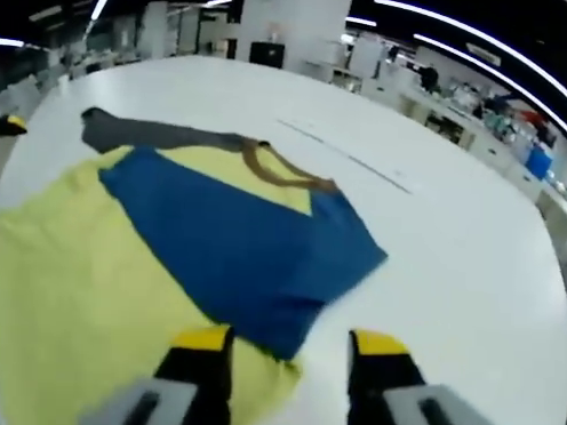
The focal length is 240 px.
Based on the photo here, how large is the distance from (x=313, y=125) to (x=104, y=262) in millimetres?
442

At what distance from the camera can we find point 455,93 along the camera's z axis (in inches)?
151.83

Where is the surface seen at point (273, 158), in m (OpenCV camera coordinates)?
(-0.013, -0.073, 0.319)

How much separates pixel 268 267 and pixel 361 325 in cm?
8.7

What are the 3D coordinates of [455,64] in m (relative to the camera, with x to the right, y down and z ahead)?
(4.279, -3.762, 3.991)

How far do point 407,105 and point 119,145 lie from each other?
2.558m

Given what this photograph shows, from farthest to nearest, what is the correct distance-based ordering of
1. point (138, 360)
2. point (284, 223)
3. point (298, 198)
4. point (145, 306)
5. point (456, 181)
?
point (456, 181)
point (298, 198)
point (284, 223)
point (145, 306)
point (138, 360)

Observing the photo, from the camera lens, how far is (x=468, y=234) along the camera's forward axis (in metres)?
0.281

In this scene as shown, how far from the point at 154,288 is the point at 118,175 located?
0.168m

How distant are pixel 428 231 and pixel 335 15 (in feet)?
10.980

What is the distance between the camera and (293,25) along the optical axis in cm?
208.2

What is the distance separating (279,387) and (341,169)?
297 millimetres

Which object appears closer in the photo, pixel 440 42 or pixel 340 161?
pixel 340 161

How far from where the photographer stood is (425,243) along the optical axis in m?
0.248

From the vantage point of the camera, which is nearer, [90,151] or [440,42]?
[90,151]

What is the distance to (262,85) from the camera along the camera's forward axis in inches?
28.96

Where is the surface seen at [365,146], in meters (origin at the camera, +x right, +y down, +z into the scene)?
(0.159, -0.129, 0.438)

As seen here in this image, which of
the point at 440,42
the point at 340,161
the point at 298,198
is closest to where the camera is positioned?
the point at 298,198

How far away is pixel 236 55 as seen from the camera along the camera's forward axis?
273.8 cm

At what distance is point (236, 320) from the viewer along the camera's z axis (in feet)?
0.485

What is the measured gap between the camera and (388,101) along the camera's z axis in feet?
6.355

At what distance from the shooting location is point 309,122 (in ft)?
1.584

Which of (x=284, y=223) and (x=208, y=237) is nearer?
(x=208, y=237)
